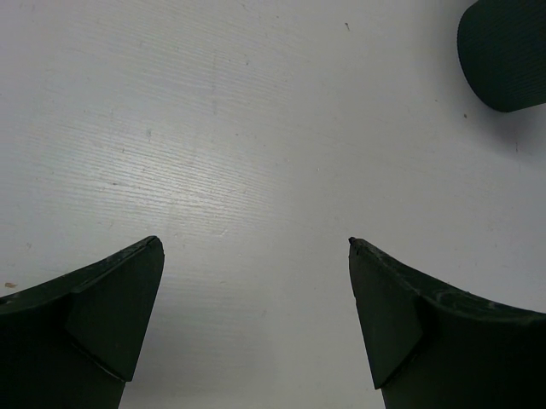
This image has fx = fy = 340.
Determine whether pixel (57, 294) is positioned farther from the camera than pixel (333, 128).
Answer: no
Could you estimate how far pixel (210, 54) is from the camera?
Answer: 0.312m
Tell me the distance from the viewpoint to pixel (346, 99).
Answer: 0.369m
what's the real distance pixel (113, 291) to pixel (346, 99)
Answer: 0.333m
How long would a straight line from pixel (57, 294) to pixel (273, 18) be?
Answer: 0.343m
